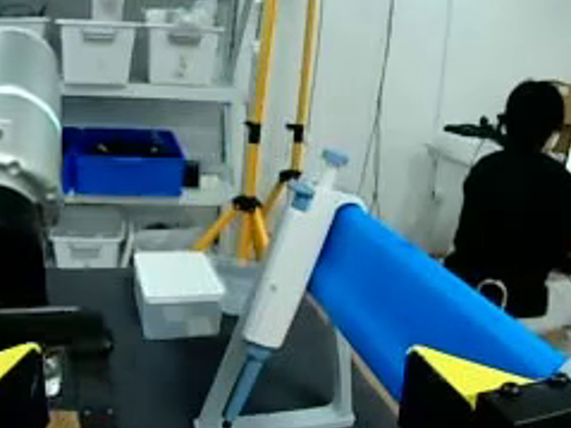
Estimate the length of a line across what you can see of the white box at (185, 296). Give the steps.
True span ~ 10.8 cm
Opposite edges: (137, 296), (223, 296)
Apparent span = 223 - 137 = 86 px
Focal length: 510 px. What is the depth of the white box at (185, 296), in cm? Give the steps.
Depth = focal length * true span / apparent span = 510 * 10.8 / 86 = 64.0 cm
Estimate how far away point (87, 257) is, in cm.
198.4
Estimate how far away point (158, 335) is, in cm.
62.2
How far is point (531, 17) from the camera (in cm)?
275.5
